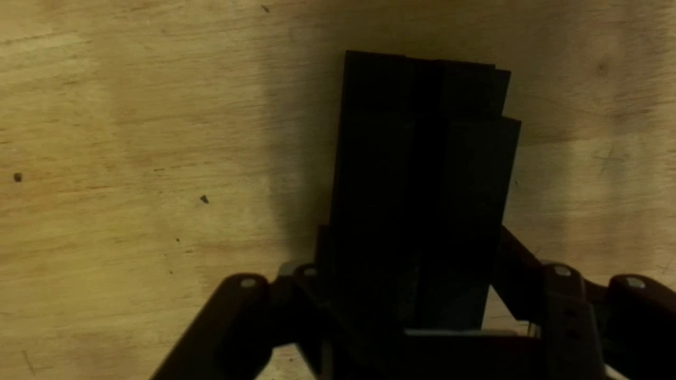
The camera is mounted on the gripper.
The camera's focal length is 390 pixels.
[request] So how far away from us is point (x=21, y=354) in this picture? Roughly is fine.
[reply] 23cm
[request] Is point (x=201, y=83) out past 9cm from the camera? Write 1 for yes and 0 for no.
[reply] 1
[request] I want to know how far point (x=103, y=282) is from the camera. Roughly is fine.
[reply] 21cm
[request] From point (x=201, y=83), how far is point (x=103, y=282)? Roughly is fine.
[reply] 12cm
[request] Depth reading at point (x=178, y=160)? Roughly is fine.
[reply] 19cm
[request] So how far away from us is point (x=210, y=180) in this picture? Roughly is fine.
[reply] 19cm
[request] If I'm looking through this camera, how far away is point (x=129, y=257)? Roughly is fine.
[reply] 21cm
